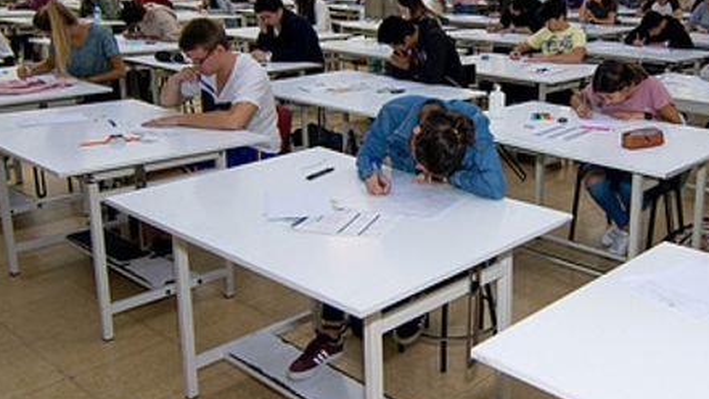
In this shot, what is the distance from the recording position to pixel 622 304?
1.89 meters

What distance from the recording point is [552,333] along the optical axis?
1.78 metres

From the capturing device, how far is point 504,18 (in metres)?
8.85

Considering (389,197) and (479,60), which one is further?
(479,60)

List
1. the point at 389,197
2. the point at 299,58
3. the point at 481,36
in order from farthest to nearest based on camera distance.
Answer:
1. the point at 481,36
2. the point at 299,58
3. the point at 389,197

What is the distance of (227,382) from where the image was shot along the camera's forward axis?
3241 mm

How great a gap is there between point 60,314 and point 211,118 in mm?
1163

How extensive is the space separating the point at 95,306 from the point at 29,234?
1218 mm

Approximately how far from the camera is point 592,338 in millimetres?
1738

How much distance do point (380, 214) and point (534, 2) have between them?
689 centimetres

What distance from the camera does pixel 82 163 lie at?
3.49 metres

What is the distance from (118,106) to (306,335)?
1939 millimetres

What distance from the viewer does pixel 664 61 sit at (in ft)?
20.5

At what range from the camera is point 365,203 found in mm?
2840

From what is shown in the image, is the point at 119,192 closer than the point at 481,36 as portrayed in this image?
Yes

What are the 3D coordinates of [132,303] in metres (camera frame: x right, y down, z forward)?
(-0.99, 0.47, 3.75)

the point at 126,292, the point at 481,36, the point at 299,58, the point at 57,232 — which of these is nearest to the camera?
the point at 126,292

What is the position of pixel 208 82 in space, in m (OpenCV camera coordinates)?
(-0.79, -0.66, 4.41)

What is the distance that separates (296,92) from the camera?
522 centimetres

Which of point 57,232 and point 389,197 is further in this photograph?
point 57,232

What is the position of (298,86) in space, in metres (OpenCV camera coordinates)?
(-0.37, -0.80, 5.45)

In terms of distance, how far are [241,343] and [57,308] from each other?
120 centimetres

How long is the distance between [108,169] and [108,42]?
99.1 inches
